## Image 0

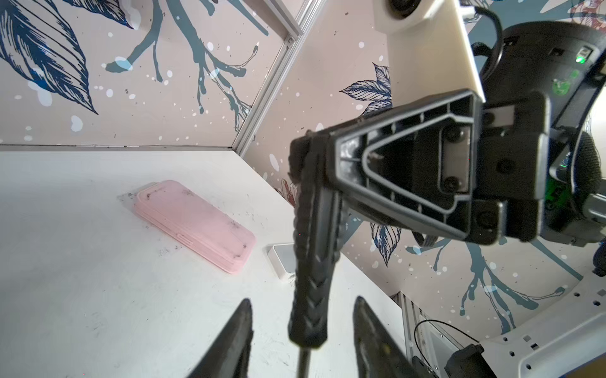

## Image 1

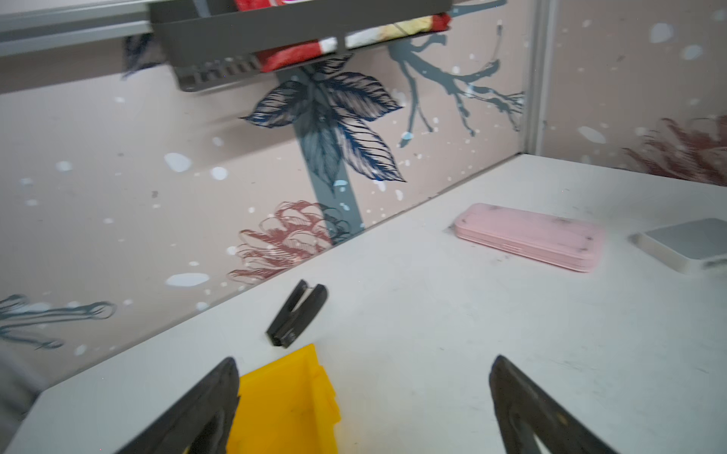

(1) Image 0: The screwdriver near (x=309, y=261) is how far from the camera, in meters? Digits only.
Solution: 0.079
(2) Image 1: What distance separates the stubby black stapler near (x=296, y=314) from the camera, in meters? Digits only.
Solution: 0.374
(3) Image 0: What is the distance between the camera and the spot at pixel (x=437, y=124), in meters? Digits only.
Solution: 0.099
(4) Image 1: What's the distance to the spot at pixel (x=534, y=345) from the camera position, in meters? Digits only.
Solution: 0.291
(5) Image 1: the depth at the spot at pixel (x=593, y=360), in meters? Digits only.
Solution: 0.265
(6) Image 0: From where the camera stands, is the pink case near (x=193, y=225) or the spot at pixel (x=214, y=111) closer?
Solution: pink case near (x=193, y=225)
